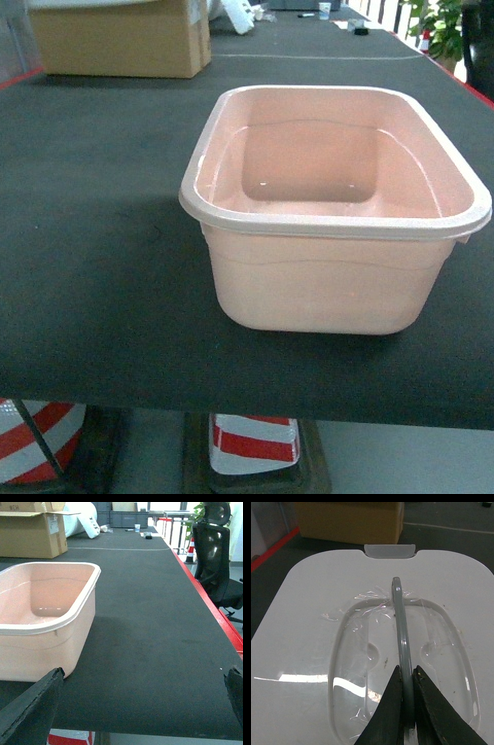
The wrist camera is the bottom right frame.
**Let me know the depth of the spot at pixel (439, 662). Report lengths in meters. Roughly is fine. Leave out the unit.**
0.14

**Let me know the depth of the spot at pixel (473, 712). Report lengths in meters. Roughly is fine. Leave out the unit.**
0.12

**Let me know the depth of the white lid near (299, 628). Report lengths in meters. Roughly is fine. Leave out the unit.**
0.17

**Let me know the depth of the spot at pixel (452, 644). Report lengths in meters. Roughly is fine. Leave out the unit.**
0.15

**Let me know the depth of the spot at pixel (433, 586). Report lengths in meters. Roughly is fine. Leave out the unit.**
0.20

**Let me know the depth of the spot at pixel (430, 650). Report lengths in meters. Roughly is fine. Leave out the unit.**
0.15

